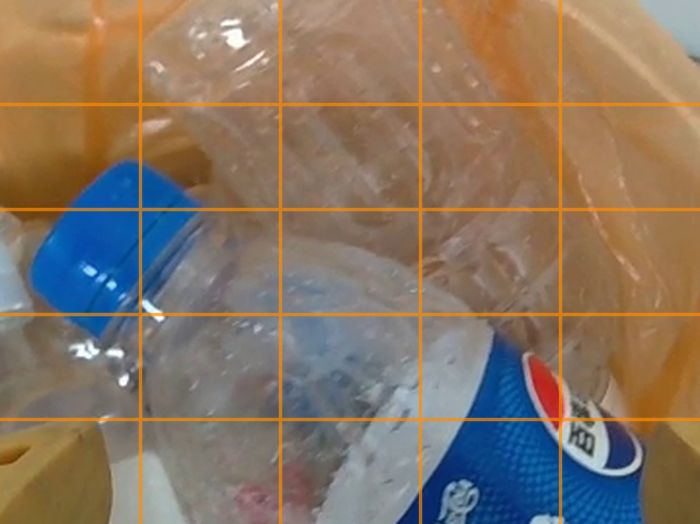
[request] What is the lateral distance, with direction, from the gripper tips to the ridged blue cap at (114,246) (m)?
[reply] left: 0.04 m
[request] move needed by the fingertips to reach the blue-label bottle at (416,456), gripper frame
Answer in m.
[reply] right: 0.01 m; down: 0.02 m; forward: 0.02 m
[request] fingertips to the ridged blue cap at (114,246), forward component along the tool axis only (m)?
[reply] 0.04 m
